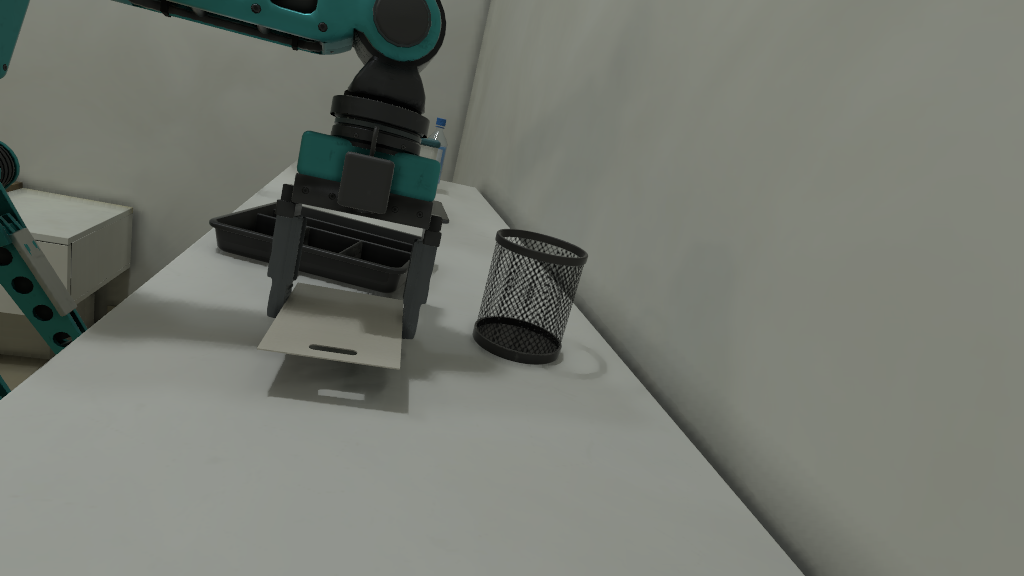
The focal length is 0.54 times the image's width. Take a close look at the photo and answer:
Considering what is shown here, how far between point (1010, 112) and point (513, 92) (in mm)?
1099

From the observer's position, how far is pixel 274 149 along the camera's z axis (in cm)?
184.5

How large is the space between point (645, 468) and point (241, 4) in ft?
1.276

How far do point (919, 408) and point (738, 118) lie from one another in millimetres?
263

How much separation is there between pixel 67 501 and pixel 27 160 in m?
2.024

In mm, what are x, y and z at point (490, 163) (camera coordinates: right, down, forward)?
(-53, -307, 1387)

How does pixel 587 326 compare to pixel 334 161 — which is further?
pixel 587 326

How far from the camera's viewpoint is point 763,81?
0.426m

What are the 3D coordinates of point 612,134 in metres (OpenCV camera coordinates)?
(0.123, -0.188, 0.687)

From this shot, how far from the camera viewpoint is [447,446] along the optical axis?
337 mm

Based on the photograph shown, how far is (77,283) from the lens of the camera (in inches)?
60.51

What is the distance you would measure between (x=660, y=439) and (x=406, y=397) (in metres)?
0.186

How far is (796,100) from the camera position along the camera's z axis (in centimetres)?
38.9

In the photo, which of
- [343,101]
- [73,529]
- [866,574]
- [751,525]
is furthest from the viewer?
[343,101]

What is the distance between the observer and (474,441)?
0.349 metres

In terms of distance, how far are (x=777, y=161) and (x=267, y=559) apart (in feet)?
1.274

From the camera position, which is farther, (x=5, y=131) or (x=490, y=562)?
(x=5, y=131)

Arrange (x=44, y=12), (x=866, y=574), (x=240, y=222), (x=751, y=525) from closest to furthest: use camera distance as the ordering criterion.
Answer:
(x=866, y=574) < (x=751, y=525) < (x=240, y=222) < (x=44, y=12)

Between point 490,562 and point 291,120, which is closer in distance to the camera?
point 490,562

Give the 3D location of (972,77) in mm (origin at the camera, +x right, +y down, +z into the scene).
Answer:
(224, -102, 274)

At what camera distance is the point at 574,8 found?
925 mm

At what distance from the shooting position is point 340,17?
0.365 meters

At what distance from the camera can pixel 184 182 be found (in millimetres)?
1823
